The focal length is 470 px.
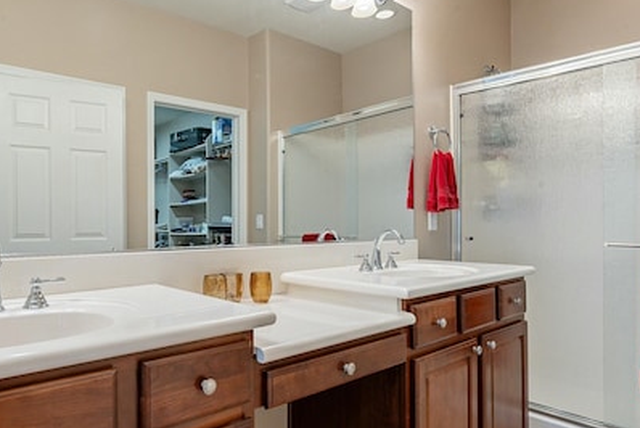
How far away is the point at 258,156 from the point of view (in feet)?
5.69

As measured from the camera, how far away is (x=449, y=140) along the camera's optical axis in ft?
8.83

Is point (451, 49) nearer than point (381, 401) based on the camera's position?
No

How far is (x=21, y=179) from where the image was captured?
1.11 metres

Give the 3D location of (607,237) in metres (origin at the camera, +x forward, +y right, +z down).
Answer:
(2.42, 1.30, 0.11)

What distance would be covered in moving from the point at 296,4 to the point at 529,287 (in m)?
1.87

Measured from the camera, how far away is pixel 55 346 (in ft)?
2.14

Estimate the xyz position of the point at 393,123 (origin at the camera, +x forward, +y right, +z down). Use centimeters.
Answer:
(237, 34, -44)

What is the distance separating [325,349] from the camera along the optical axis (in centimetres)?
121

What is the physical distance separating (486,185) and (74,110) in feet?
7.11

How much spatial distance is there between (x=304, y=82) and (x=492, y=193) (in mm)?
1311

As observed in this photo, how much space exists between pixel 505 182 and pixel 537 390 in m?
1.08

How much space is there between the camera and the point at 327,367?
3.95ft

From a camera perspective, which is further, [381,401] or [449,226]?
[449,226]

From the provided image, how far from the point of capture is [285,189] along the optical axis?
1.84 m

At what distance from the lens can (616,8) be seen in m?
2.93

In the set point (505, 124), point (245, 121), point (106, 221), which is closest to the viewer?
point (106, 221)

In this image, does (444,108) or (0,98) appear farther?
(444,108)

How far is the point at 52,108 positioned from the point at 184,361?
818 mm

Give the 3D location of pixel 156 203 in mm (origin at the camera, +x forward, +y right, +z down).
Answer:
(1398, -512, -33)

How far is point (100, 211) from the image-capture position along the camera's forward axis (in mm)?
1271

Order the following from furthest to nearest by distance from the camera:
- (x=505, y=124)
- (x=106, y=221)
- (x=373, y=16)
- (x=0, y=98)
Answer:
(x=505, y=124)
(x=373, y=16)
(x=106, y=221)
(x=0, y=98)

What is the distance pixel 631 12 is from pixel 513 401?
2.24m
